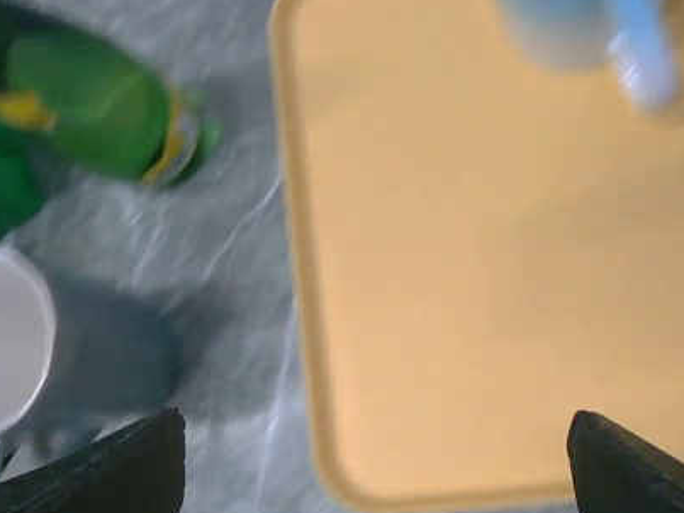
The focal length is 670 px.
State whether the yellow tray at (520, 250) appears to the right or left of the fingertips in the image.
Right.
Lateral alignment with the light blue mug: which direction should the gripper move?
Right.
vertically in the picture, does the light blue mug go down or up to reach the yellow tray at (520, 250)?
Down.
